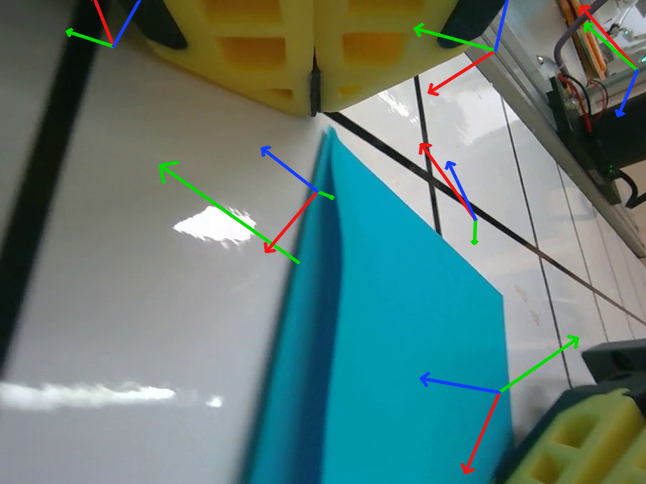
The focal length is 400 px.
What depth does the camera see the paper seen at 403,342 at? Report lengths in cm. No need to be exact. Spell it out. nine centimetres
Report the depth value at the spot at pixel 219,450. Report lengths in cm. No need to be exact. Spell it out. six centimetres
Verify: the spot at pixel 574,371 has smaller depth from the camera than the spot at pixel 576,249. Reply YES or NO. YES
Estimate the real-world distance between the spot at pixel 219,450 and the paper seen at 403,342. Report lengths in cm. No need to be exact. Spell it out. five centimetres
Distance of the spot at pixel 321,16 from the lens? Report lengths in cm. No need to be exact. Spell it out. six centimetres
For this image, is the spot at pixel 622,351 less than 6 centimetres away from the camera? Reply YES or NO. NO
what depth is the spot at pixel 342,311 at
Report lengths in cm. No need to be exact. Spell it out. eight centimetres
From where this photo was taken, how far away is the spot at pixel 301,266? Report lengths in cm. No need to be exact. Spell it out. eight centimetres
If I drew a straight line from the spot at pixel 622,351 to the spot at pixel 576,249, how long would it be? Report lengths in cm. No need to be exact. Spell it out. seventeen centimetres
